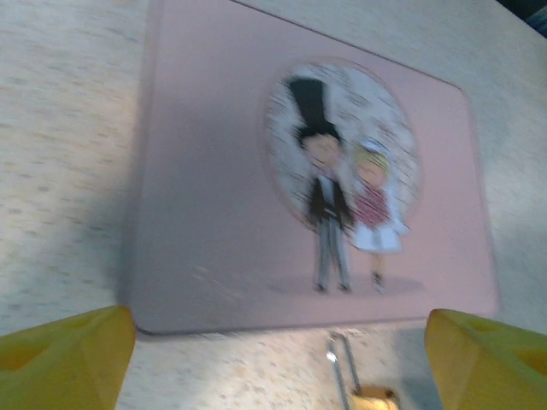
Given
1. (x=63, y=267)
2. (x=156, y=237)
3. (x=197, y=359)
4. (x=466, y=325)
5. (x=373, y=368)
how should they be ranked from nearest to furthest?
(x=466, y=325) → (x=156, y=237) → (x=63, y=267) → (x=197, y=359) → (x=373, y=368)

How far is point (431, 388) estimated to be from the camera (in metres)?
0.30

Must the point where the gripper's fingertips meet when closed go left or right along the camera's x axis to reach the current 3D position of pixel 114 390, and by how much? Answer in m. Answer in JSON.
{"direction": "left", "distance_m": 0.042}

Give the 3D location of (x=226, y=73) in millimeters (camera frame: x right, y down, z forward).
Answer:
(-24, -68, 173)

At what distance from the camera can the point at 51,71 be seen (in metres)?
0.21

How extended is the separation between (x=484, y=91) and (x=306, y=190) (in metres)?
0.40

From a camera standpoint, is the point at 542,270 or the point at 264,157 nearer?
the point at 264,157

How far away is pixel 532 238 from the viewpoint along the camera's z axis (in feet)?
1.37

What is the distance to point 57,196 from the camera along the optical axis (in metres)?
0.20

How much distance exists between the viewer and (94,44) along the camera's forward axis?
23.0 centimetres

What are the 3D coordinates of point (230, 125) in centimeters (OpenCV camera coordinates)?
(-2.2, -4.0, 16.7)

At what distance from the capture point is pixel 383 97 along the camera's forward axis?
0.724 feet

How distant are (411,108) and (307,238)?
130 millimetres

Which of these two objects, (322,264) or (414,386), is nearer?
(322,264)

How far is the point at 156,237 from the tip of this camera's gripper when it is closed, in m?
0.07

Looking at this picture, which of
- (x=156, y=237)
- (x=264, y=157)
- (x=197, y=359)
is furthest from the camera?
(x=197, y=359)

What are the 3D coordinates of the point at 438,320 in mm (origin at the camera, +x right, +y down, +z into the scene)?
(43, 30, 87)

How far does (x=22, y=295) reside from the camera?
0.603 ft

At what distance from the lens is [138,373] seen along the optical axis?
0.657ft

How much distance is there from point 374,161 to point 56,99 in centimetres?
20.6

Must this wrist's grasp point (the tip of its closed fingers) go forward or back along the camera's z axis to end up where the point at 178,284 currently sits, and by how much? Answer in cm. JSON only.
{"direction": "forward", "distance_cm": 4.7}

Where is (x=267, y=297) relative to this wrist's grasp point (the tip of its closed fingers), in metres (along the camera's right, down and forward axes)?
(-0.004, 0.009, 0.063)

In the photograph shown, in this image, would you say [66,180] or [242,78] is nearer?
[242,78]

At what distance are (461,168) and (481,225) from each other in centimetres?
4.3

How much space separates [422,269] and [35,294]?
0.746ft

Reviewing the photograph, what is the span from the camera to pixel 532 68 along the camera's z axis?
0.52 meters

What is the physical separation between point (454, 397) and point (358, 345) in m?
0.21
